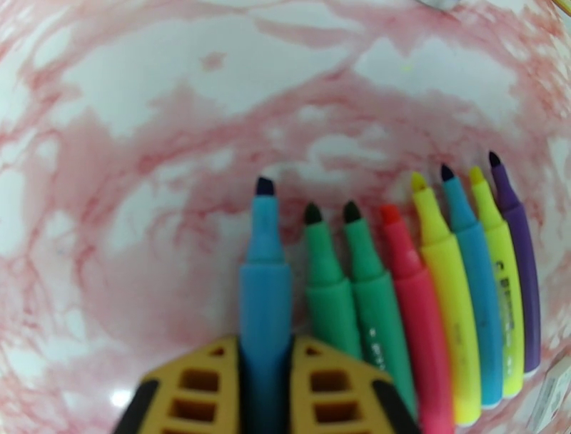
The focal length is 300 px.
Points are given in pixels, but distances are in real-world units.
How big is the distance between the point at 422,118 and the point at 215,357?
116mm

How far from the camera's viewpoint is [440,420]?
76 mm

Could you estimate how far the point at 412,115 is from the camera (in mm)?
108

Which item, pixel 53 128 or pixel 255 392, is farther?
pixel 53 128

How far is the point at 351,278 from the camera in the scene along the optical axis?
0.098 metres

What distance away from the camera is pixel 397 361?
8.2 cm

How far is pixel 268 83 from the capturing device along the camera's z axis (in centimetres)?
10.8

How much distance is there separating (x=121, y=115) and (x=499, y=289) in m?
0.169

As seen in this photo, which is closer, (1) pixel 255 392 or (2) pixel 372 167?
(1) pixel 255 392

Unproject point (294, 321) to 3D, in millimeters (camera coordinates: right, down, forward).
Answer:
(8, 40, 98)

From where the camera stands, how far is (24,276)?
9.8 cm

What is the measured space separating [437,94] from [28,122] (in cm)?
19.7

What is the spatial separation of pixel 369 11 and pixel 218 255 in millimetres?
130

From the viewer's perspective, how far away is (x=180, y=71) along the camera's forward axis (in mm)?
108

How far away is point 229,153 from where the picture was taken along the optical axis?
0.344 feet

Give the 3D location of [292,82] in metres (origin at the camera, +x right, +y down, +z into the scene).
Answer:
(0.009, -0.048, 0.108)

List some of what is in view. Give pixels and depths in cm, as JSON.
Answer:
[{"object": "blue marker", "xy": [265, 285], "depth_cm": 8.1}]
